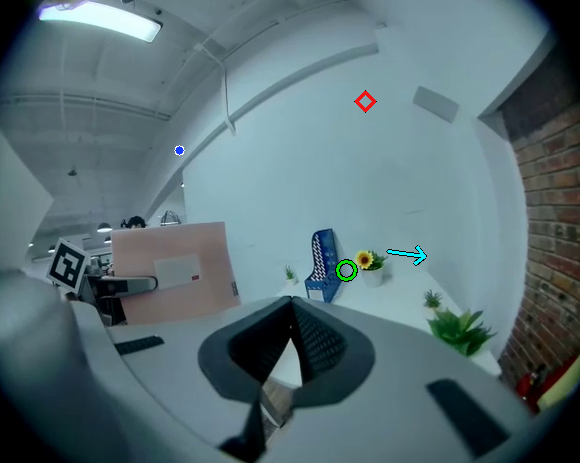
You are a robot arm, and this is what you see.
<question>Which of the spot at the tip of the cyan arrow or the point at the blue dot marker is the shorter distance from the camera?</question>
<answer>The spot at the tip of the cyan arrow.</answer>
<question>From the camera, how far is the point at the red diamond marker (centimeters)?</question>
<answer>56.4 cm.</answer>
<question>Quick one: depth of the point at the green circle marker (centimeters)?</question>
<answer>72.8 cm.</answer>
